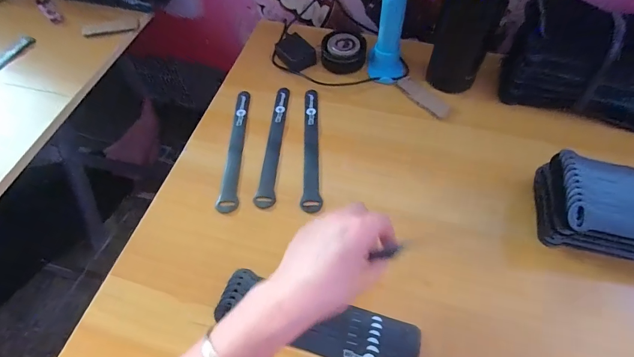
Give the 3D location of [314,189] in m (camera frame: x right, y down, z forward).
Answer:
(-0.003, 0.014, 0.431)

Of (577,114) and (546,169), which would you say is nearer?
(546,169)

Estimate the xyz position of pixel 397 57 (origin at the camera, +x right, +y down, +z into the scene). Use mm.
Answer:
(125, -188, 535)

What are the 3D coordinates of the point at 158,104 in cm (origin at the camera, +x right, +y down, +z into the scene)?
(-44.9, -20.9, 97.8)

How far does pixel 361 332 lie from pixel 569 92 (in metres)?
0.442

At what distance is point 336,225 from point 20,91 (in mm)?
698

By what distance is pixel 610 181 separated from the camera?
1.133 feet

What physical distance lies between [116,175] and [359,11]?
73.8cm

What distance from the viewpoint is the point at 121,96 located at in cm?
85.4

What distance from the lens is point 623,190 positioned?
339 mm

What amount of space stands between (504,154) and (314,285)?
1.152ft

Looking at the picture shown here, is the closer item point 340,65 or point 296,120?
point 296,120

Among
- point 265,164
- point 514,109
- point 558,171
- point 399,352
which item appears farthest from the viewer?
point 514,109

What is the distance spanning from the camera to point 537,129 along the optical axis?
0.485 meters

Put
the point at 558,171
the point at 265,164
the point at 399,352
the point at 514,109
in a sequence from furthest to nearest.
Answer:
the point at 514,109 → the point at 265,164 → the point at 558,171 → the point at 399,352

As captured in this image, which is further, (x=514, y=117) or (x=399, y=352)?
(x=514, y=117)

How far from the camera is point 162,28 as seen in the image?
89.6cm

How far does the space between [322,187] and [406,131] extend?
0.162m

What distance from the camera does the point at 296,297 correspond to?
0.246m

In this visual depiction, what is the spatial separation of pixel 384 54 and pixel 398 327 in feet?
1.271

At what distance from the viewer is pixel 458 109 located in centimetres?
51.1

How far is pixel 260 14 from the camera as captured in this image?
0.687 metres

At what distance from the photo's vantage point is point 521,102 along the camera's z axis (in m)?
0.506
